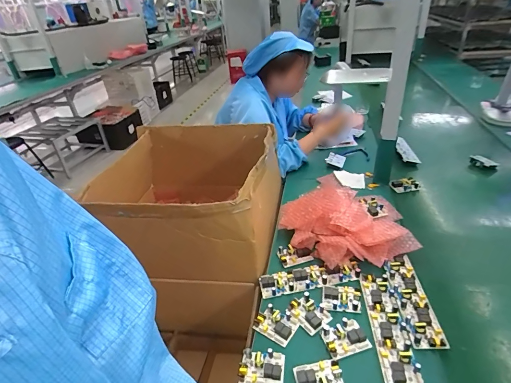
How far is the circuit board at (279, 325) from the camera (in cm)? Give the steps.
Edge pixels: (258, 314), (293, 335)
Real span ~ 8.6 cm
Span in pixels = sqrt((293 - 258)**2 + (335 - 314)**2) = 41 px
Focal length ~ 320 px
Distance = focal length * real span / span in pixels = 320 * 8.6 / 41 = 67.1 cm
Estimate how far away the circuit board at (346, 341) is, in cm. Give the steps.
Edge pixels: (324, 343), (362, 330)
Real span ~ 7.9 cm
Span in pixels = sqrt((362 - 324)**2 + (343 - 330)**2) = 40 px
Distance = focal length * real span / span in pixels = 320 * 7.9 / 40 = 63.2 cm
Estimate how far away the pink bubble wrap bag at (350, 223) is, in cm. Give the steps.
Edge pixels: (278, 219), (421, 247)
Real span ~ 38.5 cm
Span in pixels = sqrt((421 - 278)**2 + (247 - 219)**2) = 146 px
Distance = focal length * real span / span in pixels = 320 * 38.5 / 146 = 84.4 cm
